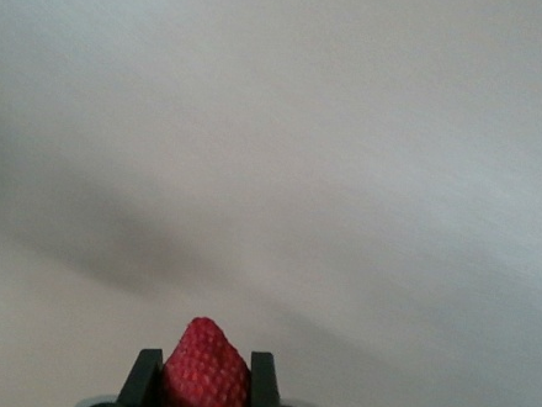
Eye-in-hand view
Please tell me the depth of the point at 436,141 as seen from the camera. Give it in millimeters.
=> 219 millimeters, roughly.
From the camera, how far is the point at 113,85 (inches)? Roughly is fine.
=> Roughly 8 inches from the viewpoint.
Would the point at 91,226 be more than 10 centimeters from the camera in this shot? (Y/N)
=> Y
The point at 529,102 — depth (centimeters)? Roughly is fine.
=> Around 22 centimeters.
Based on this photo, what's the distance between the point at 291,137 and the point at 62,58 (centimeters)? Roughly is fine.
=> Estimated: 11 centimeters.
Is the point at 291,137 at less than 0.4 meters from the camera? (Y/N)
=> Y
